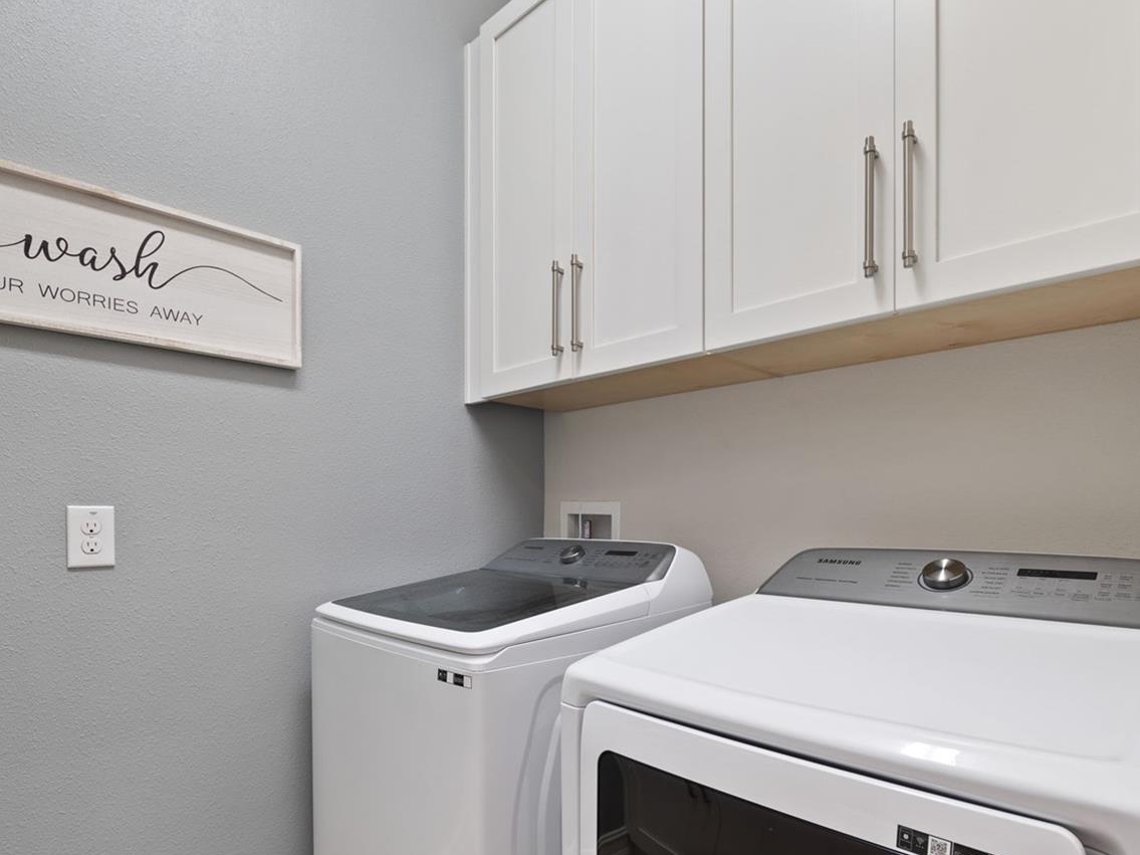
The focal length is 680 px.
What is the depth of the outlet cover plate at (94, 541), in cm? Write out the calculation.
Endpoints: (90, 505), (90, 568)
Real span ≈ 12.4 cm
Span in the image = 568 - 505 = 63 px
Depth = focal length · real span / span in the image = 680 · 12.4 / 63 = 133.8 cm
